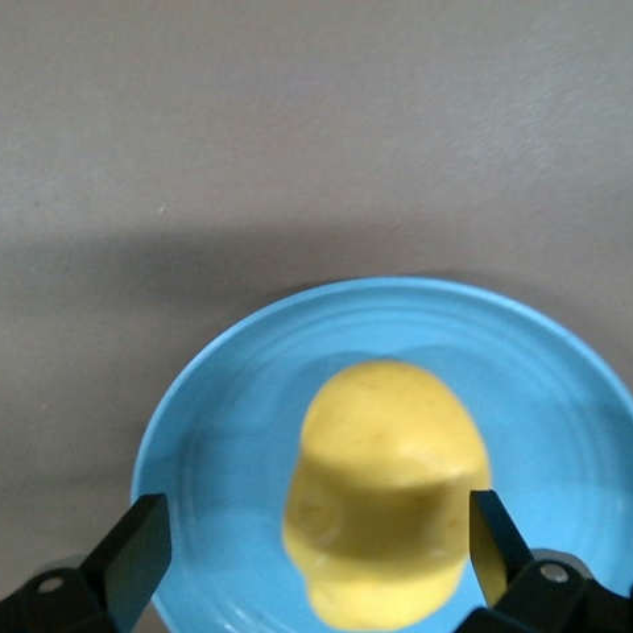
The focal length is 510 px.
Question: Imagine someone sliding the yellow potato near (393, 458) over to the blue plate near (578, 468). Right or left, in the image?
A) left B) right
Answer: B

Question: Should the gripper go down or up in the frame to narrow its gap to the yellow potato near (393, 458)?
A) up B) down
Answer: A

